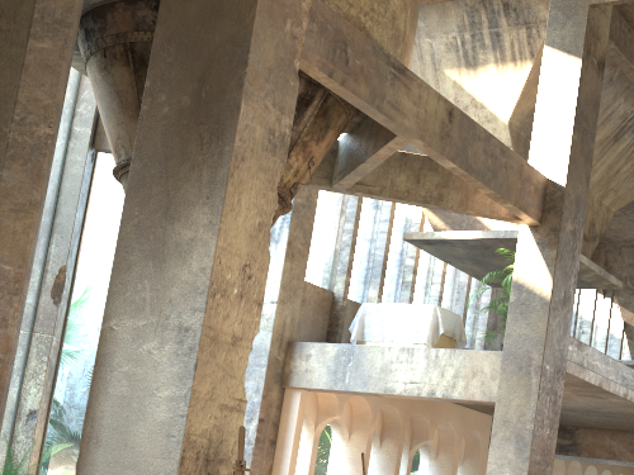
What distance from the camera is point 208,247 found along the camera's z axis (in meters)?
8.56

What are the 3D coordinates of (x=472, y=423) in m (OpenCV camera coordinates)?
(2.99, 3.59, 21.16)

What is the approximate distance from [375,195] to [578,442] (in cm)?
899

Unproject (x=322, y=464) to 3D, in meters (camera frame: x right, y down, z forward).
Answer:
(0.27, 12.41, 60.36)

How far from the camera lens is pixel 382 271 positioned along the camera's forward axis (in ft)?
62.9

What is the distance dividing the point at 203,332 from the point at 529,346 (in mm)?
7007

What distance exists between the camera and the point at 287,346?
17286 millimetres

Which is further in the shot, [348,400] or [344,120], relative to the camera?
[348,400]

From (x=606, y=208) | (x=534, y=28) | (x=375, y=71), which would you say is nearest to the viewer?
(x=375, y=71)

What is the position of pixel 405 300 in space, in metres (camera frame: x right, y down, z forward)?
(1.57, 1.13, 19.89)

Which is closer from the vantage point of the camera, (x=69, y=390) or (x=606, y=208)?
(x=606, y=208)

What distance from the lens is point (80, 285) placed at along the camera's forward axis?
182 feet

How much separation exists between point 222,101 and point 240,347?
190 cm

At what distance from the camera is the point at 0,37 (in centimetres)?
1139

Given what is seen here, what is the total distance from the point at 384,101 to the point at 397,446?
887cm

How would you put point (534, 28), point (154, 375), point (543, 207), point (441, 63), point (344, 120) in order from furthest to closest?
point (441, 63) > point (534, 28) > point (543, 207) > point (344, 120) > point (154, 375)

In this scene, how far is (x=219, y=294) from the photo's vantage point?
28.0 ft

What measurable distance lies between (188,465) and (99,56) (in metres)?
5.58

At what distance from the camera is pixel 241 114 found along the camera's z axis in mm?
8778

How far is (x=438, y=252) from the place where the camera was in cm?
1915

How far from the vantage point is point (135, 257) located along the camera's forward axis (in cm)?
901

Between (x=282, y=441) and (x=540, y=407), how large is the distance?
4573 millimetres

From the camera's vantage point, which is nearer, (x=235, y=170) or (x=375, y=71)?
(x=235, y=170)
